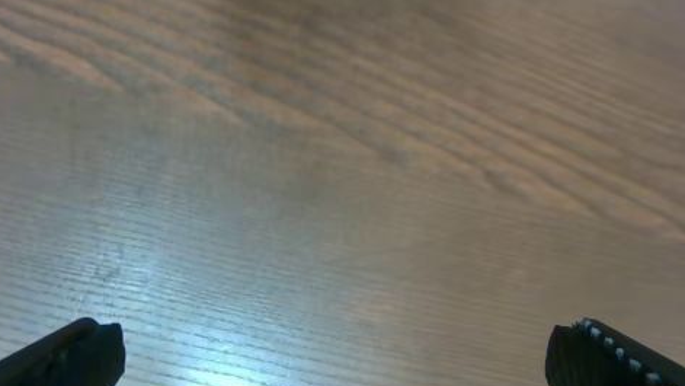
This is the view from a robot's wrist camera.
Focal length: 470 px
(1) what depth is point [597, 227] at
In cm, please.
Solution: 36.3 centimetres.
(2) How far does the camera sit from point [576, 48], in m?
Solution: Around 0.342 metres.
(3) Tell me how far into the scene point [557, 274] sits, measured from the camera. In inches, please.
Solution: Point [557, 274] sits about 14.2 inches away.
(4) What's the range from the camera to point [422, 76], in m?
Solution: 0.317 metres.
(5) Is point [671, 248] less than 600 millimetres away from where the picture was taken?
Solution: yes
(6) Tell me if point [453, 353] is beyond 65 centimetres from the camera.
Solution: no
